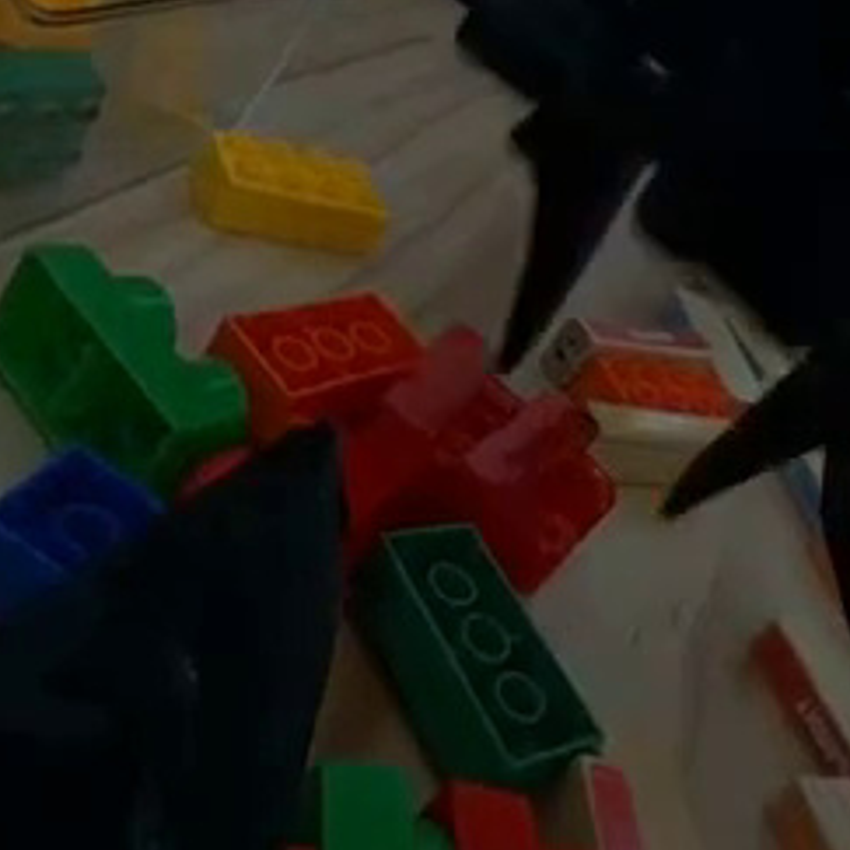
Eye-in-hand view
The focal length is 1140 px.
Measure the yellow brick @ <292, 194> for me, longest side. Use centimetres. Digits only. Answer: 7.1
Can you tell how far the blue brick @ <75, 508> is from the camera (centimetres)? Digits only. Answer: 24.6
